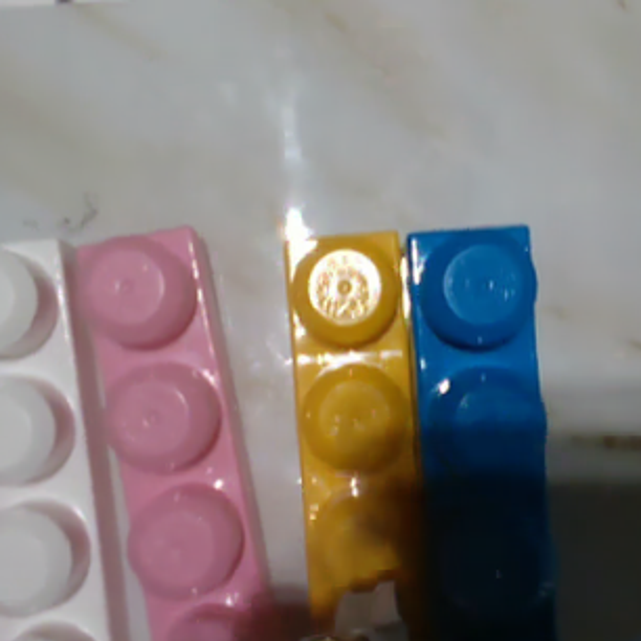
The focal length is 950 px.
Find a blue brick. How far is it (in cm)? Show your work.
Position in the image: (474, 273)
Endpoints: (422, 458), (543, 451)
Span in the image = √((543 - 422)² + (458 - 451)²) = 121 px
Actual span ≈ 3.0 cm
Distance = focal length · actual span / span in the image = 950 · 3.0 / 121 = 23.6 cm
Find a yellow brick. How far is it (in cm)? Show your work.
Position in the image: (348, 273)
Endpoints: (300, 439), (415, 431)
Span in the image = √((415 - 300)² + (439 - 431)²) = 115 px
Actual span ≈ 2.9 cm
Distance = focal length · actual span / span in the image = 950 · 2.9 / 115 = 24.0 cm
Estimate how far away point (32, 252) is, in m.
0.248
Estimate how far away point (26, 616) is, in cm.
24.4
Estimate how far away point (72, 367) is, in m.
0.248
